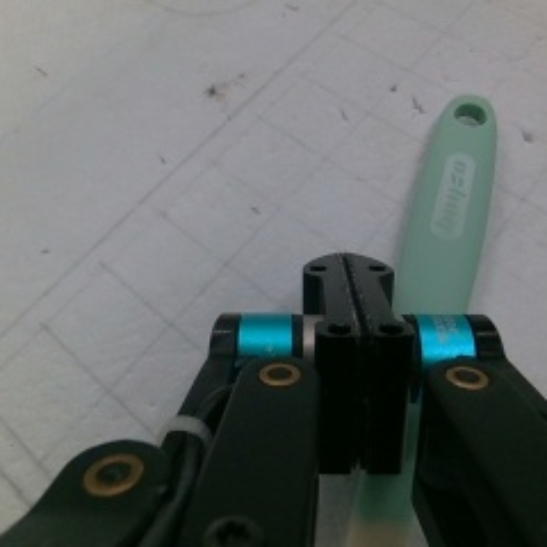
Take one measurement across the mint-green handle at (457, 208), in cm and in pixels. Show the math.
Real size ≈ 1.8 cm
Edges: (412, 198), (486, 215)
Size in pixels = √((486 - 412)² + (215 - 198)²) = 76 px
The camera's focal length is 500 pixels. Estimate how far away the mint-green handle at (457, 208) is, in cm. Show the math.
Depth = focal length × real size / size in pixels = 500 × 1.8 / 76 = 11.8 cm
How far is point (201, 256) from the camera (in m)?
0.122
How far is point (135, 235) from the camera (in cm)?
12.6
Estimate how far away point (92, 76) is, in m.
0.152
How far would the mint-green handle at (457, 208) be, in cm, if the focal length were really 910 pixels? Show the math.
Depth = focal length × real size / size in pixels = 910 × 1.8 / 76 = 21.6 cm
